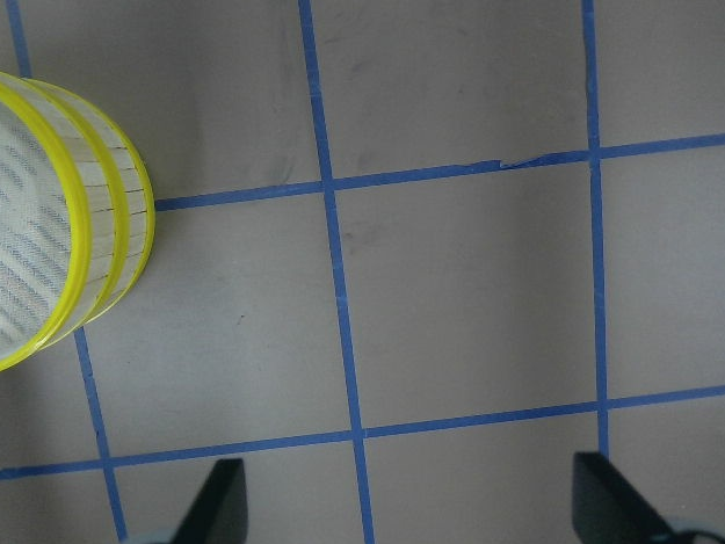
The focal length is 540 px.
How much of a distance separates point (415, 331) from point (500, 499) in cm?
19.3

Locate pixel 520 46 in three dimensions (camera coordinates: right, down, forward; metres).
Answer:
(0.132, -0.189, 0.445)

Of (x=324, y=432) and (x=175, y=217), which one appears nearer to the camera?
(x=175, y=217)

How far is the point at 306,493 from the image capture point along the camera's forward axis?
1.724 feet

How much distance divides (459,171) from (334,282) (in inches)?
5.83

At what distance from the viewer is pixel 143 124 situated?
45.6 centimetres

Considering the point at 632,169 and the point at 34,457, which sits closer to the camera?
the point at 632,169

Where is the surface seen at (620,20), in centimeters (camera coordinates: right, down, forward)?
(21.5, -21.0, 44.1)

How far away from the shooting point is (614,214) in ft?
1.550

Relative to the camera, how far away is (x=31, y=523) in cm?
53.0

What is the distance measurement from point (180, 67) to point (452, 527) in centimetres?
49.6

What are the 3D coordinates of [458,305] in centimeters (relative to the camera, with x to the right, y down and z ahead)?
(8.8, 3.1, 48.9)

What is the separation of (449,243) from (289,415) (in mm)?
221

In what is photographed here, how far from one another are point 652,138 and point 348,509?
0.444m

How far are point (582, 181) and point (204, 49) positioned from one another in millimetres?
342

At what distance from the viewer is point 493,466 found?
52.1 centimetres

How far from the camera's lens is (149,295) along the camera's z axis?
485mm

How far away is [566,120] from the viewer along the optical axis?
0.456 m

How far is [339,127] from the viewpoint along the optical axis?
17.99 inches

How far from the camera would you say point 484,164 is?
464 millimetres
